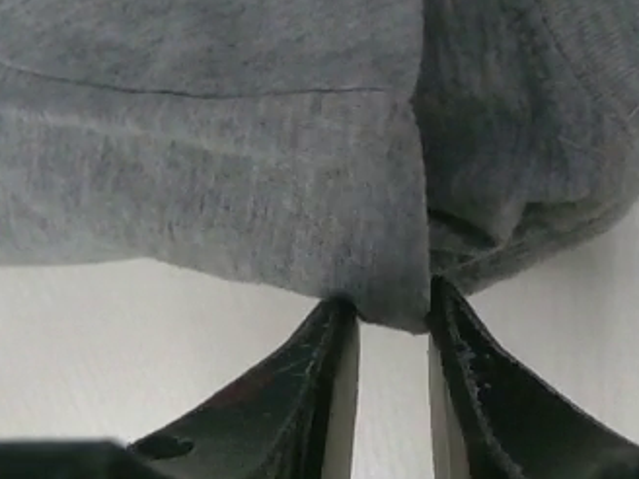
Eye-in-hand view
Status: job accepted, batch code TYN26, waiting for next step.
is the surface at (213,111) behind the surface at (168,370) depth-wise
(yes/no)
no
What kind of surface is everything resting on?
It is a plain, smooth, whitish surface.
please estimate depth for the surface at (425,257)
13.0 centimetres
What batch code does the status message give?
The batch code is TYN26.
I'm checking: the cloth at (141,10) further than 25 centimetres from the camera? (yes/no)
no
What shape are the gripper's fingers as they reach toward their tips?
Tapered, narrowing to the tips
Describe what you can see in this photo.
A piece of grey fabric with a visible stitched seam fills the upper part of the view, with looser folds on the right. Two dark gripper fingers reach up from the bottom to the lower edge of the fabric. Below it is a plain, pale surface.
